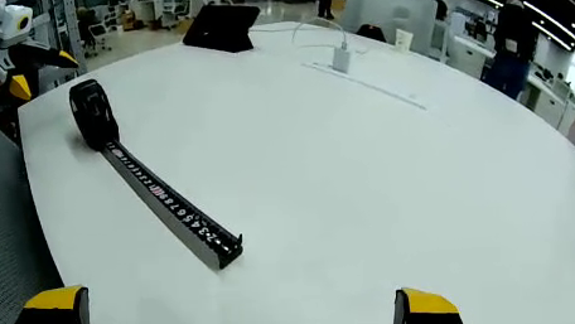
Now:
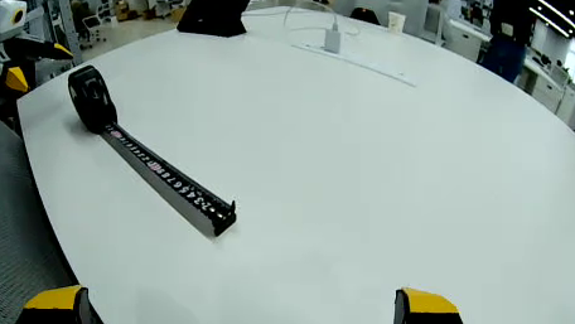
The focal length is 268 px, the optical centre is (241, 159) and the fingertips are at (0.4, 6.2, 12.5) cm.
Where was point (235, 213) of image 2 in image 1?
[242, 246]
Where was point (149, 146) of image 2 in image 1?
[151, 168]
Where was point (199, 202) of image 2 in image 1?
[204, 232]
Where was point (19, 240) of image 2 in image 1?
[13, 262]
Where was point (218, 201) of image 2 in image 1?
[224, 232]
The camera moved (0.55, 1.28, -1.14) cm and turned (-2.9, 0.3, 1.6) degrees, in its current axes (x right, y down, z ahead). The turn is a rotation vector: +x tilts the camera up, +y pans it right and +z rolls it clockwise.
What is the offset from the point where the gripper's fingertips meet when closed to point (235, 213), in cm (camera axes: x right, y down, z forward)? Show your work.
Same point in image 1: (242, 246)
Lens distortion: too large to triangulate
Depth ≈ 22.1 cm
Right of the camera = (x − centre x) × depth / focal length = (235 − 241) × 22.1 / 268 = -0.5 cm
Down from the camera = (y − centre y) × depth / focal length = (213 − 159) × 22.1 / 268 = 4.5 cm
From the fingertips = (right, down, depth) − fingertips = (-0.5, 4.5, 22.1) − (0.4, 6.2, 12.5) = (-0.9, -1.7, 9.6) cm
Would the fingertips close on that exact spot? no
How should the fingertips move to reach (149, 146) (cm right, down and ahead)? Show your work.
Same point in image 1: (151, 168)
Lens distortion: small
Corrected for the turn = (151, 168) rotated by (2.9, -0.3, -1.6) degrees = (150, 157)
Parallax in y = 157 − 146 = 11 px
Pixels from centre = 157 − 159 = -2 px
Depth = (focal length × move down − pixels from centre × move ahead) / parallax = (268 × 1.28 − (-2) × (-1.14)) / 11 = (343.04 − 2.28) / 11 = 340.76 / 11 = 31.0 cm
Right of the camera ≈ -11.2 cm
Down from the camera ≈ -1.5 cm
From the fingertips = (right, down, depth) − fingertips = (-11.2, -1.5, 31.0) − (0.4, 6.2, 12.5) = (-11.6, -7.7, 18.5) cm
Would the fingertips close on that exact spot? no
